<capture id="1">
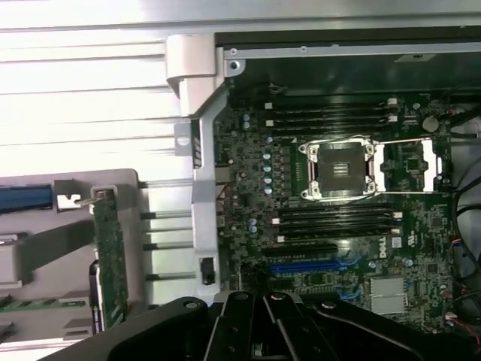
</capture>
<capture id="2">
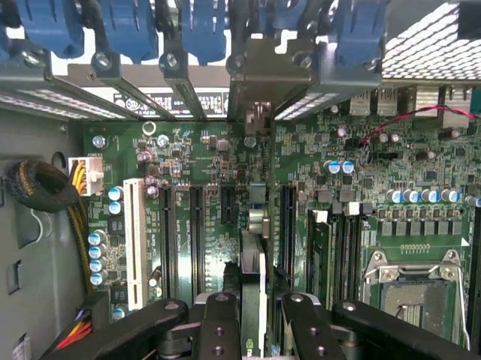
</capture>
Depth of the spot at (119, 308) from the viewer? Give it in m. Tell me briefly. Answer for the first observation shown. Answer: Approximately 0.330 m.
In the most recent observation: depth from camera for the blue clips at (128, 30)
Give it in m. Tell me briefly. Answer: 0.074 m, roughly.
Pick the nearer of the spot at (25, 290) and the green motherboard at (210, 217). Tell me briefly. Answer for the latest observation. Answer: The spot at (25, 290) is nearer the lens.
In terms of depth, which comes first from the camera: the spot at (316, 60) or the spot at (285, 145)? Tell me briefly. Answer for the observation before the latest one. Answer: The spot at (316, 60), it seems.
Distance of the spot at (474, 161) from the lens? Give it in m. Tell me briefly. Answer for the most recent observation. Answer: 0.210 m.
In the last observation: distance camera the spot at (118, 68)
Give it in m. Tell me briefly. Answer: Approximately 0.088 m.
